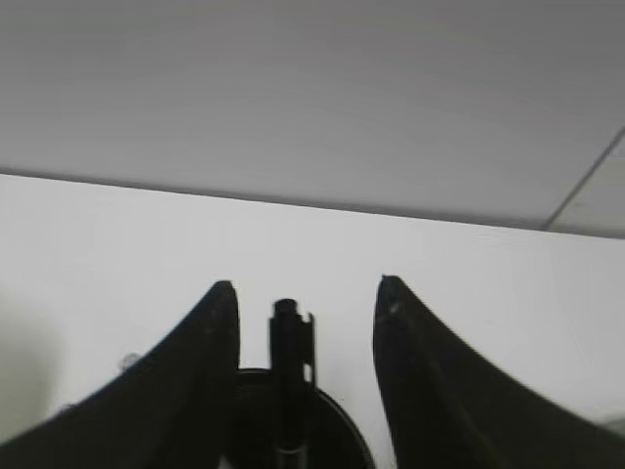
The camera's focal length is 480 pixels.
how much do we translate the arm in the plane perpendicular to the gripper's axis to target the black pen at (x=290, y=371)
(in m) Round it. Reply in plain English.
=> Needs 0.01 meters to the left and 0.03 meters down to point at the black pen at (x=290, y=371).
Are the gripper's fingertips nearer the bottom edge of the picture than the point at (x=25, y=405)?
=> No.
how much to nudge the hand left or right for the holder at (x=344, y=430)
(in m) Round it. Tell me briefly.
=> I'd say 0.01 meters to the right.
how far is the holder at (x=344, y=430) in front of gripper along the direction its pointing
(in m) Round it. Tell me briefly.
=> Approx. 0.01 meters.
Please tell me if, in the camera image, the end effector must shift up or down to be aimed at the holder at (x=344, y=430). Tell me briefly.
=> Down, toward the holder at (x=344, y=430).
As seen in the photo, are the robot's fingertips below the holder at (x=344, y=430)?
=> No.
